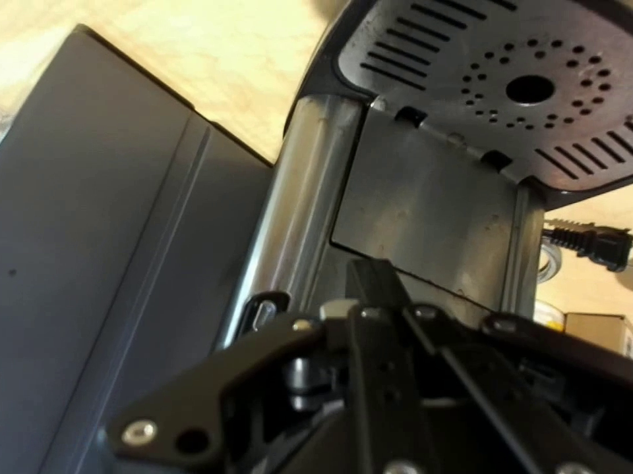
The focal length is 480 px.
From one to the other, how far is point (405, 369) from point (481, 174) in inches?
7.34

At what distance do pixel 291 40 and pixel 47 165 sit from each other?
147 mm

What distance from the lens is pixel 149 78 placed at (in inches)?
12.23

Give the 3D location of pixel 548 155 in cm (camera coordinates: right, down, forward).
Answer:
(11.7, -4.1, 25.6)

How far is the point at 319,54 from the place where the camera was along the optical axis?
0.729 feet

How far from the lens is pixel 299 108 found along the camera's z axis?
0.25m

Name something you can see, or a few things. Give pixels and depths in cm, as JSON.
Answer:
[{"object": "plug", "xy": [593, 243], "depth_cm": 33.2}]

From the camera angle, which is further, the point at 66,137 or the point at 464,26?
the point at 66,137

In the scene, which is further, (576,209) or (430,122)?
(576,209)

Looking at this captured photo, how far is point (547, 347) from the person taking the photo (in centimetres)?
11.5

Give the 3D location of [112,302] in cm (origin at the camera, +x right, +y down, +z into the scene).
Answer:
(-11.8, 3.8, 27.0)

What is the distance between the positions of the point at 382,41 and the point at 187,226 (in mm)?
172

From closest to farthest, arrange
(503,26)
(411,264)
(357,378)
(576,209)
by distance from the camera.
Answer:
(357,378)
(503,26)
(411,264)
(576,209)

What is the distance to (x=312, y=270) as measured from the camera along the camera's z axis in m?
0.20

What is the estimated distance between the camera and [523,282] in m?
0.27

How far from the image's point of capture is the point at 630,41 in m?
0.18

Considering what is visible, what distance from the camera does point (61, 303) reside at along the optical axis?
250mm

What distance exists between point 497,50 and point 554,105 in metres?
0.04
